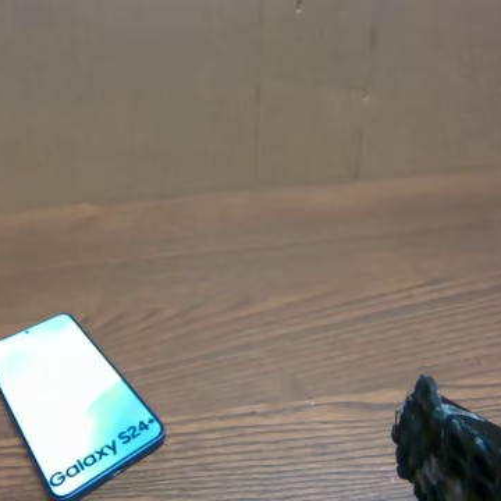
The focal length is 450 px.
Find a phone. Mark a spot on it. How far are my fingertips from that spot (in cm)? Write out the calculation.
Where the fingertips would meet: pixel (190, 411), depth: about 9.5 cm
Phone: pixel (89, 425), depth: about 28.8 cm
Ahead = object depth - fingertip depth = 28.8 - 9.5 = 19.3 cm
Right of the fingertips: about -6.6 cm
Down from the fingertips: about 7.7 cm
Straight-line distance = sqrt(ahead^2 + right^2 + down^2) = sqrt(19.3^2 + (-6.6)^2 + 7.7^2) = 21.8 cm
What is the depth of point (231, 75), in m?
0.56
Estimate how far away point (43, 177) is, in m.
0.59
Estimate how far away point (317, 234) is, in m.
0.51
